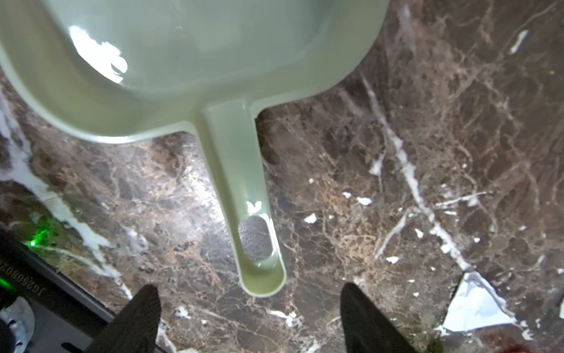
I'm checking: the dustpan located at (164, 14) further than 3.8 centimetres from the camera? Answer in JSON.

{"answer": true}

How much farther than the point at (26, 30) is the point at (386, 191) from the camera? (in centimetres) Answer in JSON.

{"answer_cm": 7.8}

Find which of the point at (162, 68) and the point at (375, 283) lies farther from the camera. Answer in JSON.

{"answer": "point at (375, 283)"}

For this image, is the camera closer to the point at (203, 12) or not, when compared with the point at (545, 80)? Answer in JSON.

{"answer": true}

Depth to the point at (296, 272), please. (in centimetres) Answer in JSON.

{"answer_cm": 17.4}

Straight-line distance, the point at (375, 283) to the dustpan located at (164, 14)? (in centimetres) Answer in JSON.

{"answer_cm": 19.5}

